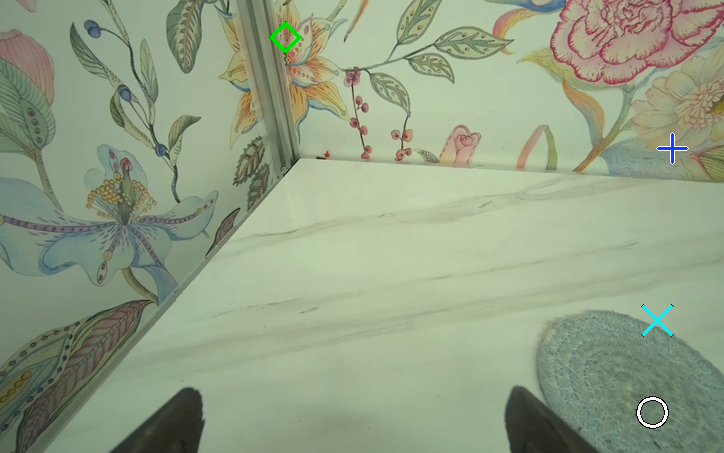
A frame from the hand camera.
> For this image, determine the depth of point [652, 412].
Measured from the camera, point [652, 412] is 18.5 cm away.
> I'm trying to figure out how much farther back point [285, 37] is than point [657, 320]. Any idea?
From the viewpoint, point [285, 37] is farther than point [657, 320] by approximately 21.7 cm.
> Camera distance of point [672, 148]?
In this image, the depth of point [672, 148] is roughly 40.2 cm.
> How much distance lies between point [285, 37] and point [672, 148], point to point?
In the real scene, point [285, 37] and point [672, 148] are separated by 52.3 cm, point to point.
